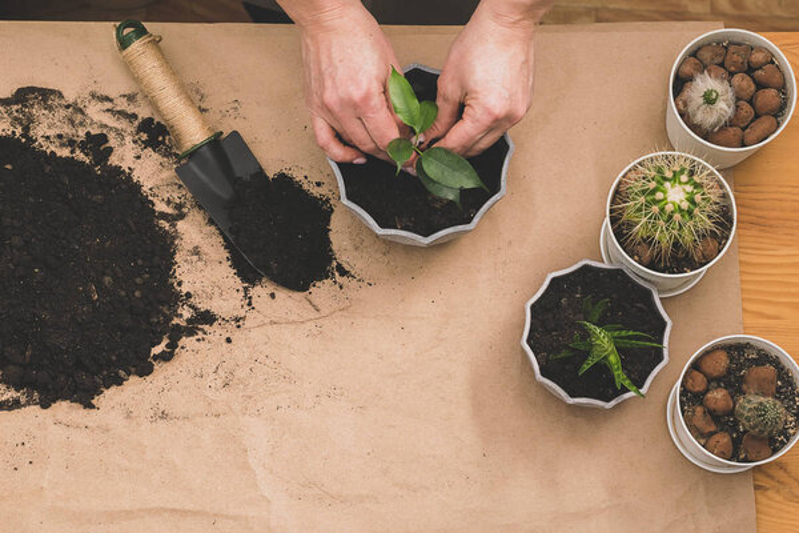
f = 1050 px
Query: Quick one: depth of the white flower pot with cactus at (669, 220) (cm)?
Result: 90.2
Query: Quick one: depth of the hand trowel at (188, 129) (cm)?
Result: 97.8
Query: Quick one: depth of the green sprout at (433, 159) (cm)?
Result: 88.1
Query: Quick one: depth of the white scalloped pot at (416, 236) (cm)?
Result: 93.2
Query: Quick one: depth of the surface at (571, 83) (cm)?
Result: 102.7
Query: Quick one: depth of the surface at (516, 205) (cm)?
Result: 101.6
